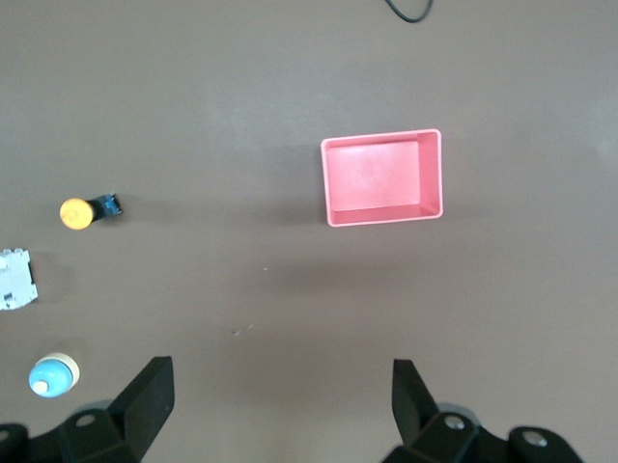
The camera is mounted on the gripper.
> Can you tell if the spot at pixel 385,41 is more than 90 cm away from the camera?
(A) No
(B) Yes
A
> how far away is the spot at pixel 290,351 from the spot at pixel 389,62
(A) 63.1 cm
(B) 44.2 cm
B
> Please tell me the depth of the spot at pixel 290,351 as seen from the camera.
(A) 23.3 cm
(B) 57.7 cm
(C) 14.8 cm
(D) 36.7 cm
B
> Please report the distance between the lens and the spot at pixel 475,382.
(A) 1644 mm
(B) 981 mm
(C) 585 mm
C
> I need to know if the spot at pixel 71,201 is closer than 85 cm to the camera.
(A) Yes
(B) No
A
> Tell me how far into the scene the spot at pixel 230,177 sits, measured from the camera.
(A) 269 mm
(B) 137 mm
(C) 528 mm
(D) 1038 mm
C
